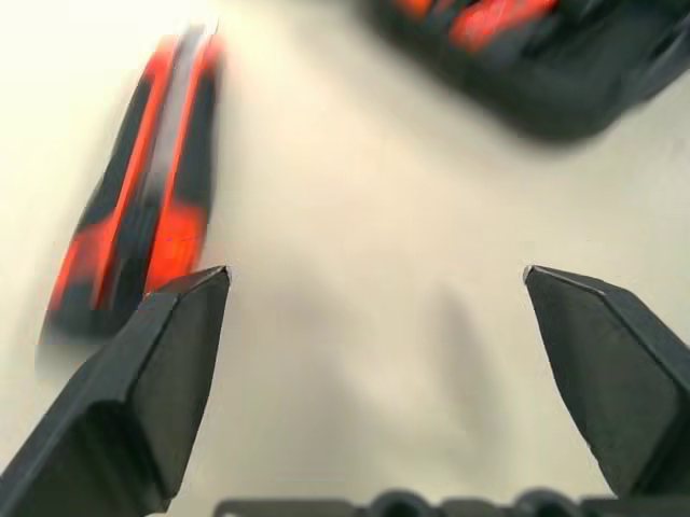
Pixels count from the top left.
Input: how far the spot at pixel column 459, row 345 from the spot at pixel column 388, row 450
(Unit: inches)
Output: 1.5 in
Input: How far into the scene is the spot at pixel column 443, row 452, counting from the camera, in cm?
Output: 11.9 cm
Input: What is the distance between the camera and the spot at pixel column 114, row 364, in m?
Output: 0.061 m
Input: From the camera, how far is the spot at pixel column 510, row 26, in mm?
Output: 181 mm
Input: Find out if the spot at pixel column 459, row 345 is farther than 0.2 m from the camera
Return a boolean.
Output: false
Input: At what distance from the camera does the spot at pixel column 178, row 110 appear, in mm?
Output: 163 mm
